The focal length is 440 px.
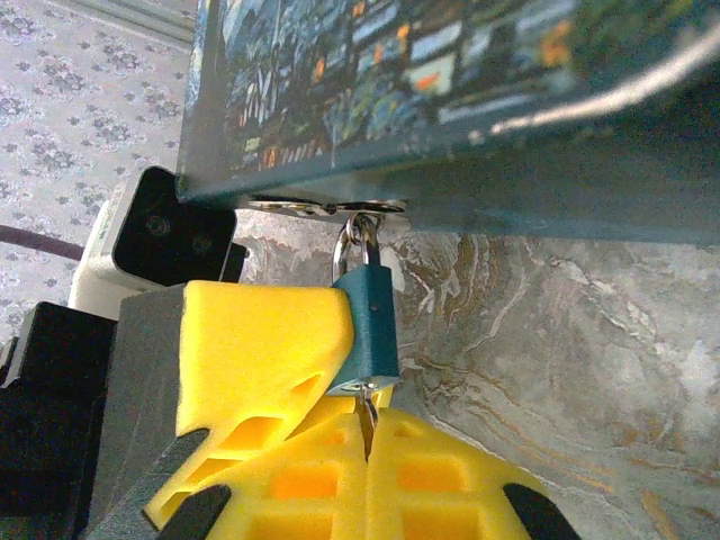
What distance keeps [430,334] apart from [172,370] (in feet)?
0.28

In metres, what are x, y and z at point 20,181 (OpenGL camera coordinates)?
(-0.459, 0.120, -0.585)

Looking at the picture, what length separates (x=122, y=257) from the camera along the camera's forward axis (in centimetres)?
14.3

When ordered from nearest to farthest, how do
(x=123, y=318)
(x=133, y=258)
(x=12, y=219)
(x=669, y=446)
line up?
(x=669, y=446) < (x=123, y=318) < (x=133, y=258) < (x=12, y=219)

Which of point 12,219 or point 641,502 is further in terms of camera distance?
point 12,219

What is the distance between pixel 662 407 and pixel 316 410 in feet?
0.24

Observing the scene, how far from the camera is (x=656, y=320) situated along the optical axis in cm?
8.8

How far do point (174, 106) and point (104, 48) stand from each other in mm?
120

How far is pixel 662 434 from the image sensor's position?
0.09m

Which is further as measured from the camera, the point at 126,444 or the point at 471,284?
the point at 471,284

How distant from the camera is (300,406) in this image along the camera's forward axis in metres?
0.09

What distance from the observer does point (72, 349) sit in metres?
0.12

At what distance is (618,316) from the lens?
0.311 feet

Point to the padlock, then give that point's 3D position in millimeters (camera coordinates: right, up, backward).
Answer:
[368,322], at (1, -11, -92)

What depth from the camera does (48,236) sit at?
0.60 m

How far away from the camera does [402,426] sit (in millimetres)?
83

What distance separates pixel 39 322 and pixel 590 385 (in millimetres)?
141

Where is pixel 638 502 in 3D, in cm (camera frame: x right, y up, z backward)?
(5.6, -4.7, -8.8)

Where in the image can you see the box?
(394,66)
